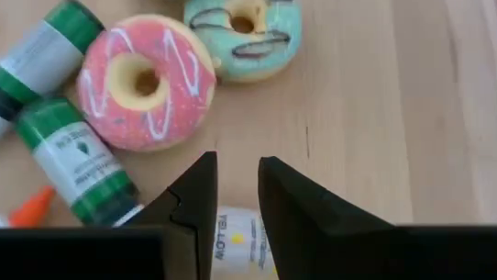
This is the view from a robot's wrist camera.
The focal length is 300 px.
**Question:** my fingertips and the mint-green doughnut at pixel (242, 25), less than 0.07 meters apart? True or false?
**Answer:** False.

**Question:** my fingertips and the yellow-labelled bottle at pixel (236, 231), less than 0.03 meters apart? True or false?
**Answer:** False.

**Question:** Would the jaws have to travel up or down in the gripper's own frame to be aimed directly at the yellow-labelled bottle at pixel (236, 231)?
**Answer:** Down.

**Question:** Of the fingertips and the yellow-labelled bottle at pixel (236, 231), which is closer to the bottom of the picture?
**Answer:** The yellow-labelled bottle at pixel (236, 231).

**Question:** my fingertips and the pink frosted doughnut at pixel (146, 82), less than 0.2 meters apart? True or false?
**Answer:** True.

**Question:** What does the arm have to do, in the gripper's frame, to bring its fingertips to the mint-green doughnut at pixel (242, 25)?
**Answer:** Right 0.011 meters, up 0.041 meters, forward 0.126 meters.

